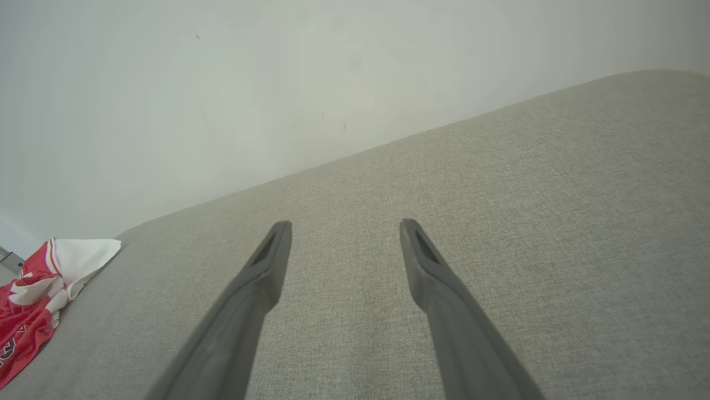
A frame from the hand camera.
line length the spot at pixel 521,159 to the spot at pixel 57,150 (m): 0.997
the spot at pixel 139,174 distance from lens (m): 0.664
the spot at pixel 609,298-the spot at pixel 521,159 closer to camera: spot at pixel 609,298
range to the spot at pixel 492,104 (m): 0.498
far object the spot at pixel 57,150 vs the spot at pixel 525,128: spot at pixel 57,150
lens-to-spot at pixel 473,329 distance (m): 0.066
